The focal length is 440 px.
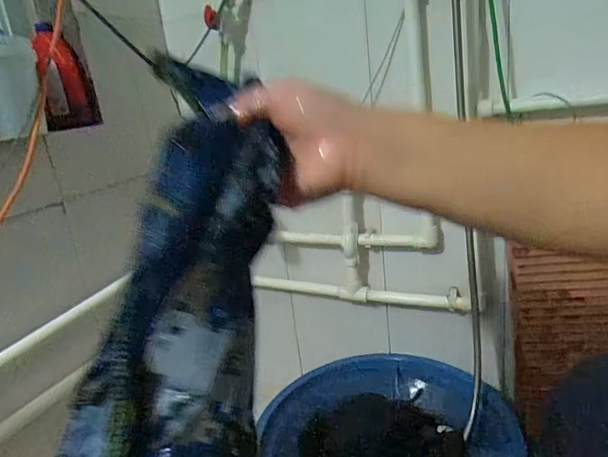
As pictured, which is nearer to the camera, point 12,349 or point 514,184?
point 514,184

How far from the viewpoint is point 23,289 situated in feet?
2.86

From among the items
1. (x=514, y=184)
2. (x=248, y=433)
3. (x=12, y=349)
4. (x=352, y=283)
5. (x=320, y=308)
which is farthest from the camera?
(x=320, y=308)

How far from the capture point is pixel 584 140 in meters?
0.30

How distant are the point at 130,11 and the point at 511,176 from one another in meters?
1.01

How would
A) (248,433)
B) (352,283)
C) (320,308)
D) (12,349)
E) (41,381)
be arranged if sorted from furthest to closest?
(320,308)
(352,283)
(41,381)
(12,349)
(248,433)

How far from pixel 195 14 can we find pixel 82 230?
0.54 meters

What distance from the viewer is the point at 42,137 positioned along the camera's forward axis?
0.79m

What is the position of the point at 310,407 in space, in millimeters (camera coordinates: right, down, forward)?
(14, 364, 905)

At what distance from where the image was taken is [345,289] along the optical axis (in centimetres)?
102.4

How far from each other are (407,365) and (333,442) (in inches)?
11.17

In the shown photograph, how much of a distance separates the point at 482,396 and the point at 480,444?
0.292 feet

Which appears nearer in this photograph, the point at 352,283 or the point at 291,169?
the point at 291,169

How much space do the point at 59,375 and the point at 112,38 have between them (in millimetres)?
625

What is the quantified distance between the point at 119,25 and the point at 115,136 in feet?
1.10

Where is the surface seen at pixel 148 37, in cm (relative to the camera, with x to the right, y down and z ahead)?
(-37.0, -45.5, 105.7)

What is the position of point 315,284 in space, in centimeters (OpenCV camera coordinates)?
(2.6, 13.0, 104.0)

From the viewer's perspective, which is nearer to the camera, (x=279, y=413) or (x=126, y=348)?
(x=126, y=348)

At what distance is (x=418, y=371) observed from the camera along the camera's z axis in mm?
1007

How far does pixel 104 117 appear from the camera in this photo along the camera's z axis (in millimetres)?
912

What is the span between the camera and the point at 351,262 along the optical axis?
38.83 inches

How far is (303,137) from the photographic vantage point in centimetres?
29.3

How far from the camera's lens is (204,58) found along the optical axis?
1.02 metres
